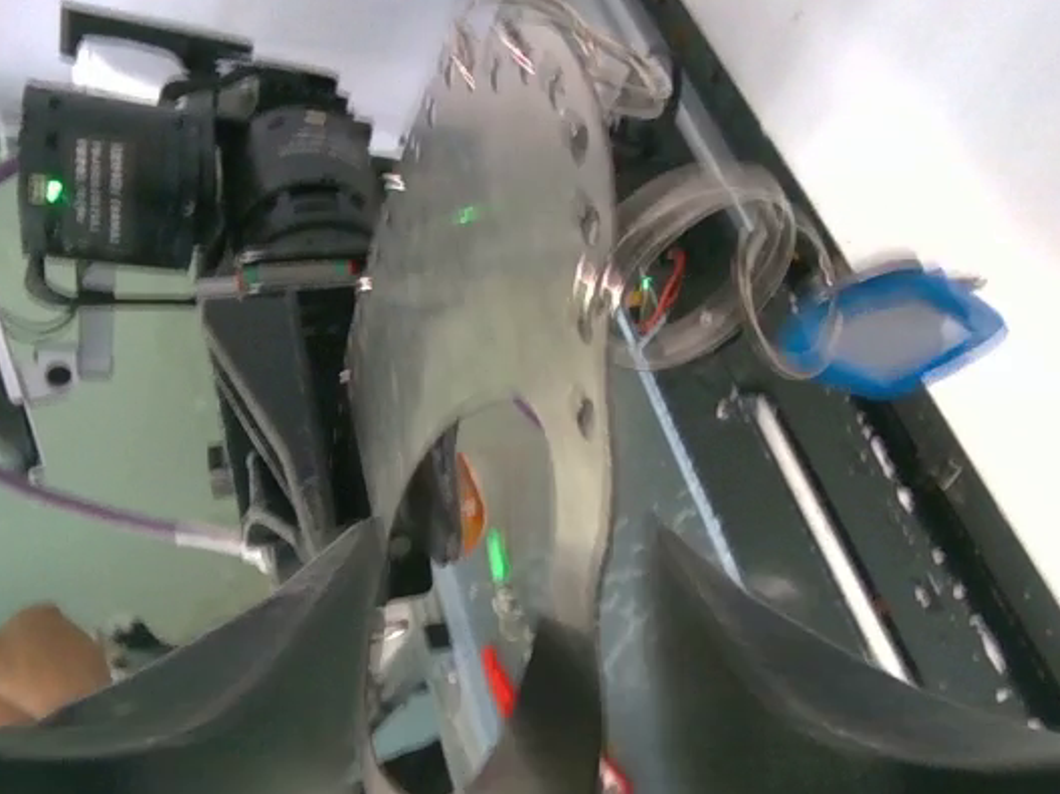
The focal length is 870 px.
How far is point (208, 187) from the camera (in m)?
0.282
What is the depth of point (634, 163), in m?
0.547
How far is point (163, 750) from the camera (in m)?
0.072
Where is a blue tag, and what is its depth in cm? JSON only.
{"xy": [912, 330], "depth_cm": 38.9}
